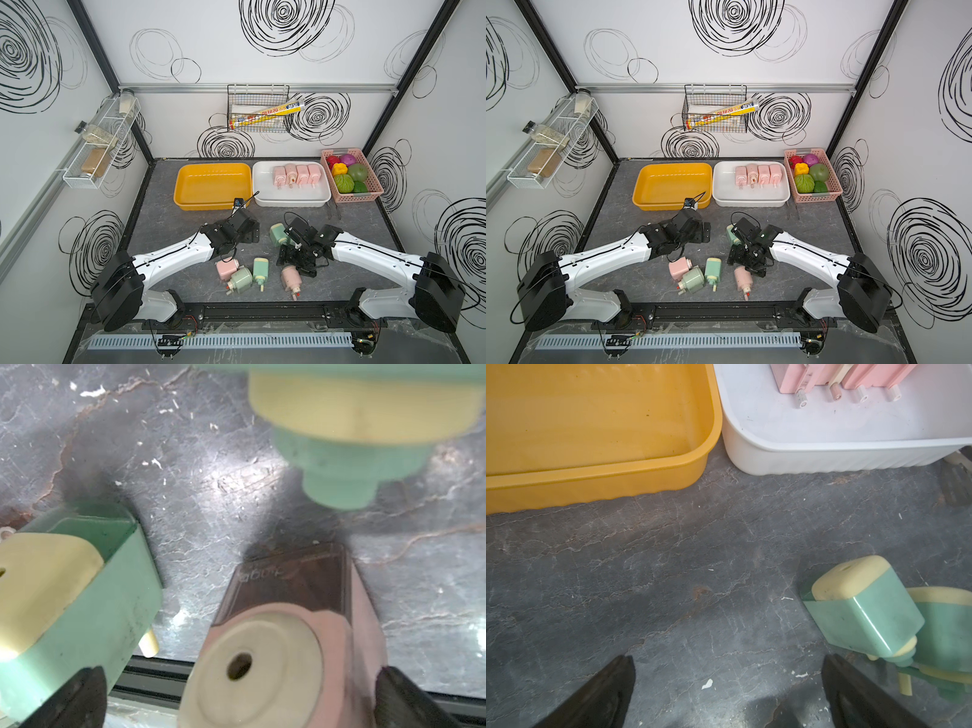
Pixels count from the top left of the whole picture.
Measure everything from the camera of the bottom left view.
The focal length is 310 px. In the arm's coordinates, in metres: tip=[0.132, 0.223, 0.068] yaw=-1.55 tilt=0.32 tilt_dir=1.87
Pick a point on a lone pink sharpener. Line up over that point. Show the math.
Lone pink sharpener: at (265, 686)
Where the gripper would land: (240, 682)
Gap right in the image: about 0.008 m
Gap up in the image: about 0.007 m
Image right, in the arm's axes = (cos(yaw), sin(yaw)) = (cos(-1.55), sin(-1.55)) = (0.021, -1.000)
Image up, in the arm's axes = (-sin(yaw), cos(yaw)) = (1.000, 0.021)
Move = gap right * image right + gap up * image up = 0.008 * (0.021, -1.000) + 0.007 * (1.000, 0.021) = (0.007, -0.008) m
Target = tip + move = (0.132, 0.223) + (0.007, -0.008) = (0.139, 0.215) m
Length of the move = sqrt(0.007^2 + (-0.008)^2) = 0.011 m
Lined up already (within 0.02 m)? 0.011 < 0.02, so yes
